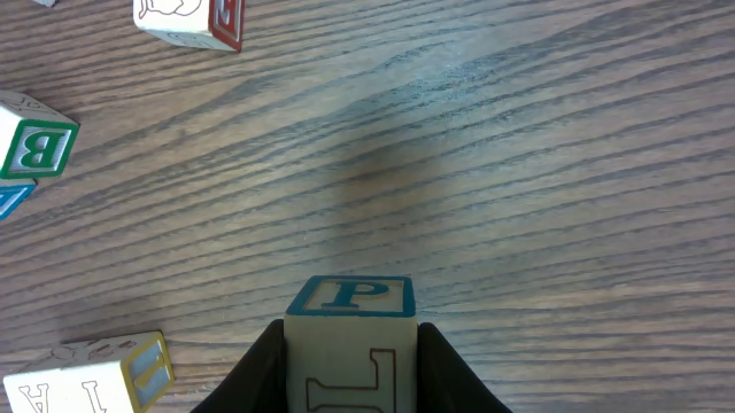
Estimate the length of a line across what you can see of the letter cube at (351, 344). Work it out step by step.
Physical span ≈ 2.8 cm
Edges: (286, 344), (416, 344)
Span in the image = 416 − 286 = 130 px
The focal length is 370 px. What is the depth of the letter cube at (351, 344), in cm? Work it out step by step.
Depth = focal length × physical span ÷ span in the image = 370 × 2.8 ÷ 130 = 8.0 cm
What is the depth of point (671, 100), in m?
0.15
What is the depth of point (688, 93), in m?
0.15
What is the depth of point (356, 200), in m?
0.17
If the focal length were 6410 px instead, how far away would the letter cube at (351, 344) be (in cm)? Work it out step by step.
Depth = focal length × physical span ÷ span in the image = 6410 × 2.8 ÷ 130 = 138.1 cm
